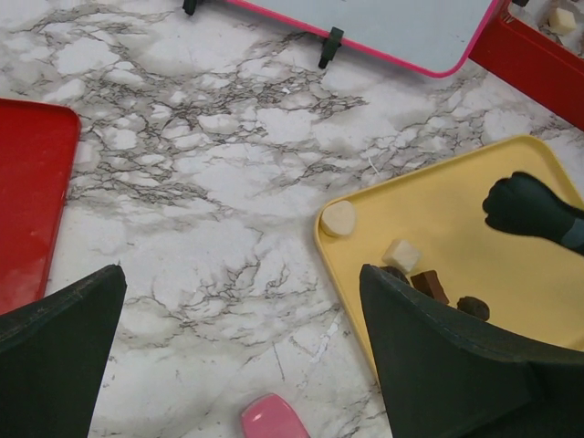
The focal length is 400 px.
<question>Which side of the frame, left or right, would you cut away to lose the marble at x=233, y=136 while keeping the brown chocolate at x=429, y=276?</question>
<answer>left</answer>
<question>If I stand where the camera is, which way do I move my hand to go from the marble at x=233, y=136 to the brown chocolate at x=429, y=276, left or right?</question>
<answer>right</answer>
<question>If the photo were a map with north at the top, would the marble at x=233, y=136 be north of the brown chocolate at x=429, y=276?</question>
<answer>yes</answer>
